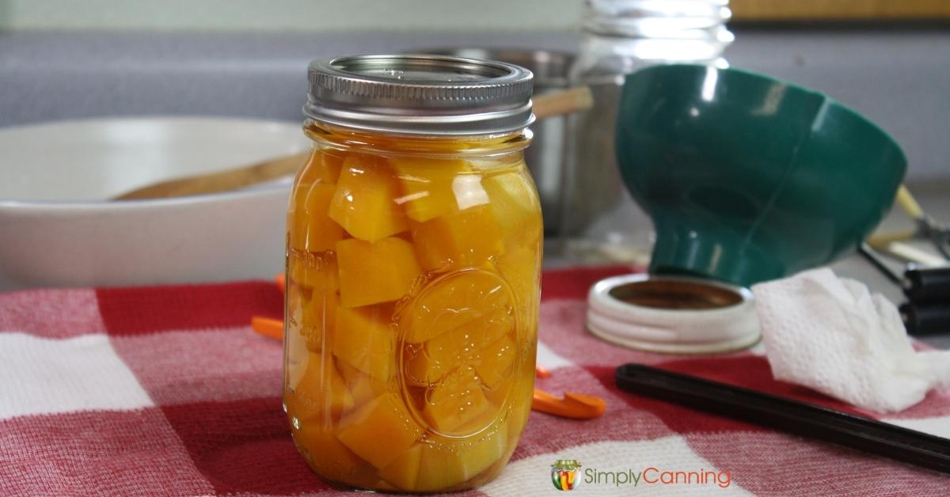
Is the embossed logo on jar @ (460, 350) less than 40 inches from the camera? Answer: yep
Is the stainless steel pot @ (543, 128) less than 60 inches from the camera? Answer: yep
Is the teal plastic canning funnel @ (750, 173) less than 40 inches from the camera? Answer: yep
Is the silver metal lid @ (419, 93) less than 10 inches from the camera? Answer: nope
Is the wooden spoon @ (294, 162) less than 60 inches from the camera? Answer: yep
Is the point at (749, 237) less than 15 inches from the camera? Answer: nope
